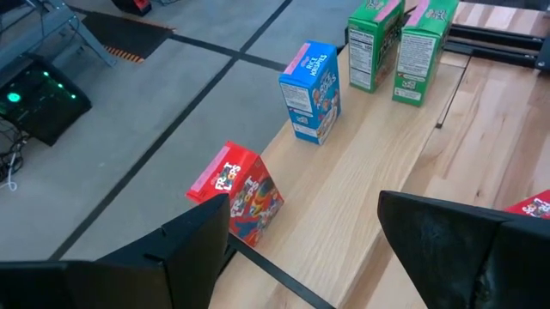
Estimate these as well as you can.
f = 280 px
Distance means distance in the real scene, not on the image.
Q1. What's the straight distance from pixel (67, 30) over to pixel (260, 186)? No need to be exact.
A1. 299 cm

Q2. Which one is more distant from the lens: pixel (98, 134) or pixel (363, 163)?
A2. pixel (98, 134)

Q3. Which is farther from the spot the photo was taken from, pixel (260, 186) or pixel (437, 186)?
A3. pixel (437, 186)

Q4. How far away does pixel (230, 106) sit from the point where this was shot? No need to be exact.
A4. 195 cm

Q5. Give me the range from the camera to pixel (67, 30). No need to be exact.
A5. 239 cm

